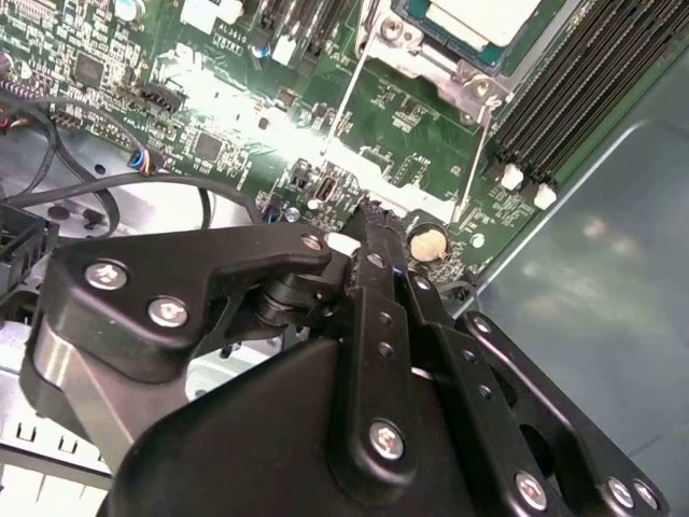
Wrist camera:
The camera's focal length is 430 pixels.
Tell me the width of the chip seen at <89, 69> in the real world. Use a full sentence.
From the image, the width of the chip seen at <89, 69> is estimated at 1.2 cm.

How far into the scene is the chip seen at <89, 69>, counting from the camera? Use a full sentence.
The chip seen at <89, 69> lies at roughly 18.6 cm from the camera.

